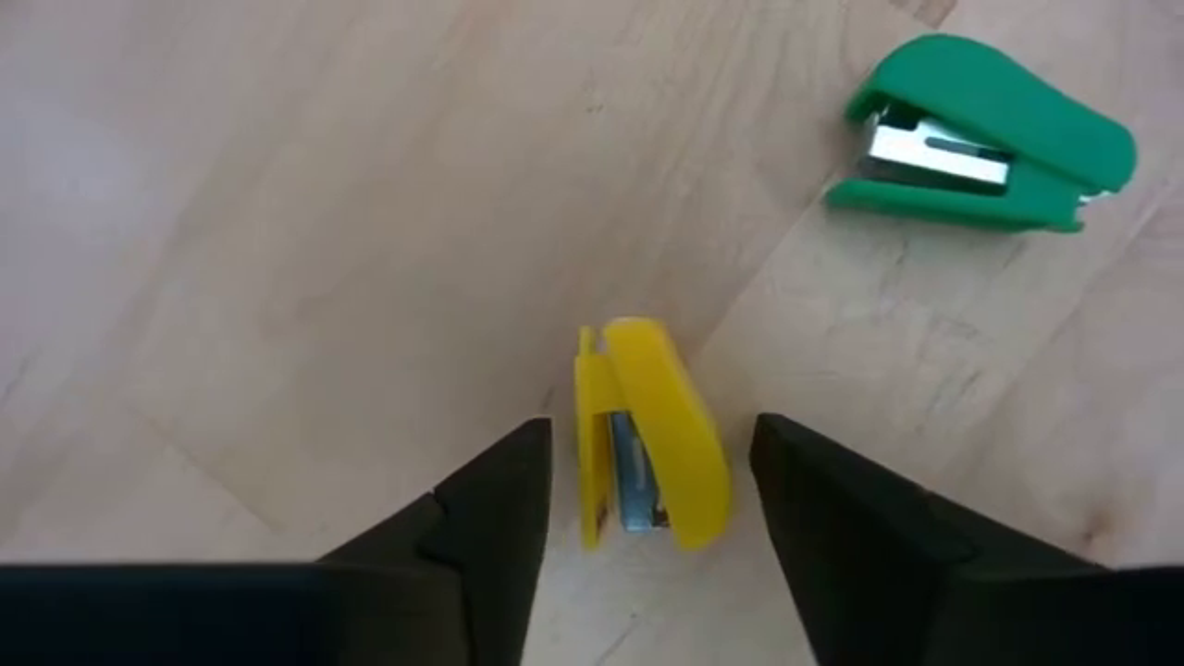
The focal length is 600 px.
Going by the photo, to move the green stapler at x=981, y=145 to where the small yellow stapler at x=648, y=465 is, would you go right or left?
1) left 2) right
1) left
Ignoring left and right, is the small yellow stapler at x=648, y=465 up or down from the green stapler at x=981, y=145 in the picture?
1) up 2) down
2) down
With the gripper camera view in mind, would the green stapler at x=981, y=145 be narrower than 4 centimeters?
1) No 2) Yes
2) Yes
